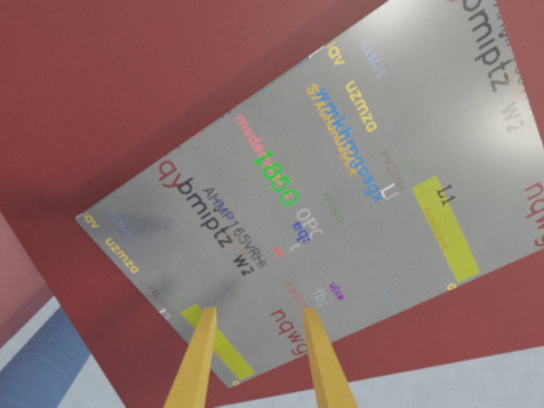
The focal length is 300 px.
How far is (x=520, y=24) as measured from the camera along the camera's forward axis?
16.2 centimetres

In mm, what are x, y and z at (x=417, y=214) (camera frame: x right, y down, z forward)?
(79, 6, 171)

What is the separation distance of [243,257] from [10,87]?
0.164 m

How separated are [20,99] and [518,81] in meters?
0.259

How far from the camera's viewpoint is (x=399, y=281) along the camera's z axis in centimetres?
18.6

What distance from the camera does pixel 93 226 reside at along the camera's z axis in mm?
165

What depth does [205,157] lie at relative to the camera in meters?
0.154

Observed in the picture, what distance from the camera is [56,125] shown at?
6.55 inches

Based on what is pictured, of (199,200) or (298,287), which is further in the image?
(298,287)

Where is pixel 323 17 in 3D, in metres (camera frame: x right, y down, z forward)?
(0.026, -0.095, 0.155)

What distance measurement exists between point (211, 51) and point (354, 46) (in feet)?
0.238

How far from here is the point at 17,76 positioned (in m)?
0.156

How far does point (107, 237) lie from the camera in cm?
16.8

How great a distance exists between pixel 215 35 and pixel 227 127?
0.167 feet

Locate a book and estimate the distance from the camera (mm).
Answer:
[342,189], 164 mm

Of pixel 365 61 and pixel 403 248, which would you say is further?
pixel 403 248

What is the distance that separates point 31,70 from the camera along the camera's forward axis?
6.13 inches
